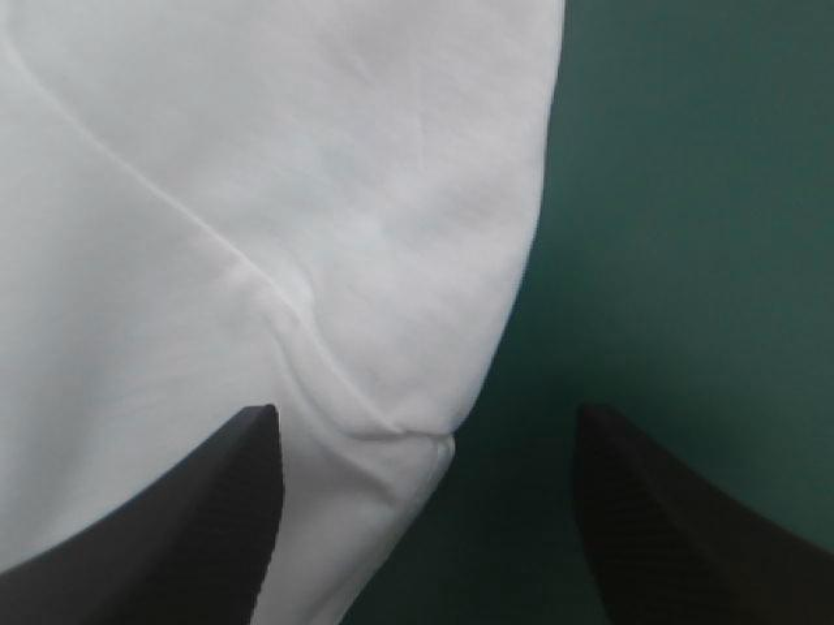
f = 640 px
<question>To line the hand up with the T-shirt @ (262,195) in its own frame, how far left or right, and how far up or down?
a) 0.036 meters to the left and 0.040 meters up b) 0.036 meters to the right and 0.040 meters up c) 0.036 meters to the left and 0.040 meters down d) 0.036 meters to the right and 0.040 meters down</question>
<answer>a) 0.036 meters to the left and 0.040 meters up</answer>
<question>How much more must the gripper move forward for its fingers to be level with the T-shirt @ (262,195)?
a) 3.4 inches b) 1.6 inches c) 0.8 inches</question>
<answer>b) 1.6 inches</answer>
